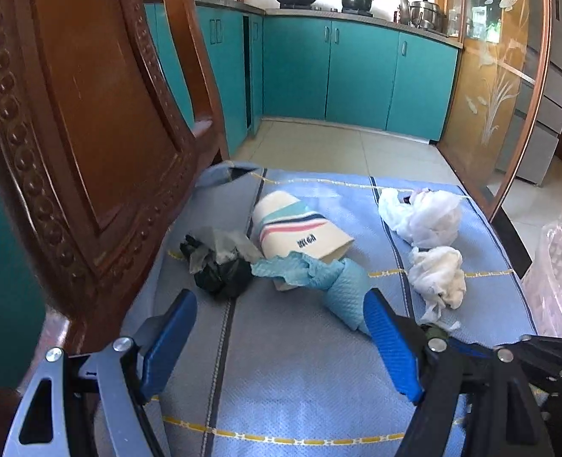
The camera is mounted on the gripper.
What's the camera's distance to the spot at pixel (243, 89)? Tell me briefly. About 119.1 centimeters from the camera.
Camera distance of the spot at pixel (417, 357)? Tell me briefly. 6.7 centimeters, roughly.
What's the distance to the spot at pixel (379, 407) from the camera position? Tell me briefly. 15.1 centimeters or so.
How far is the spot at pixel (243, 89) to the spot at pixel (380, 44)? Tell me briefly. Close to 89.8 centimeters.
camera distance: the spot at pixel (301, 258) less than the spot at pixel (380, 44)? Yes.
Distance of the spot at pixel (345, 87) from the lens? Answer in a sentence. Its depth is about 145.5 centimeters.
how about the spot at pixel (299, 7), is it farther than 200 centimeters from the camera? No.
